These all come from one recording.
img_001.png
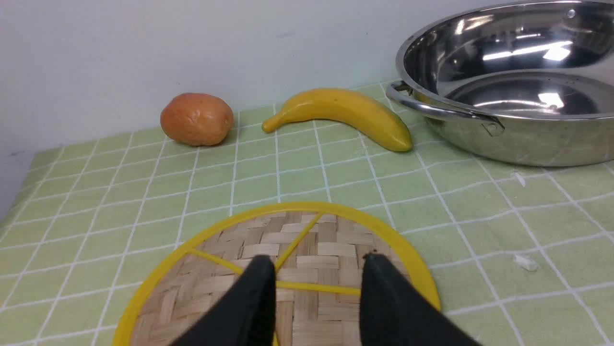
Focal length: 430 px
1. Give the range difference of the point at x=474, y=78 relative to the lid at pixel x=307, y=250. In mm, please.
181 millimetres
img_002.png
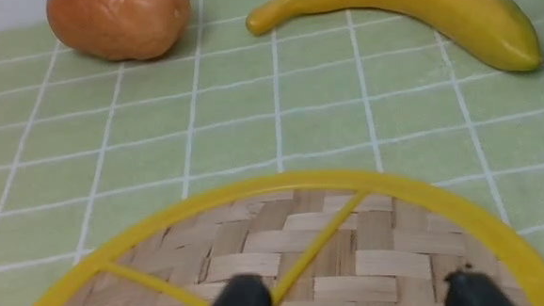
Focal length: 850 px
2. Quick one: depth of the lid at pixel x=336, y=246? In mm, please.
338 millimetres
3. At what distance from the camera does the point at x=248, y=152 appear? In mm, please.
420 millimetres
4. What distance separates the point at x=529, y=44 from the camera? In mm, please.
419 millimetres
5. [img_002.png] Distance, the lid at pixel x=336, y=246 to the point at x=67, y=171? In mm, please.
162 millimetres
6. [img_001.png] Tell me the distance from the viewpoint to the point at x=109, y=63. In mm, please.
511 millimetres
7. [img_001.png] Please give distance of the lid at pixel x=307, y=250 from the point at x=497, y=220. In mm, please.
152 millimetres
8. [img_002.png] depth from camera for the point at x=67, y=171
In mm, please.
434 millimetres
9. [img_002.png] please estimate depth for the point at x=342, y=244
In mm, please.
339 millimetres
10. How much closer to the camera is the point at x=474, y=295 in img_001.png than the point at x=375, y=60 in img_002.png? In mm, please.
174 millimetres
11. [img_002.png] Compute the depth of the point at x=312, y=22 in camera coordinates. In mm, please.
510 millimetres
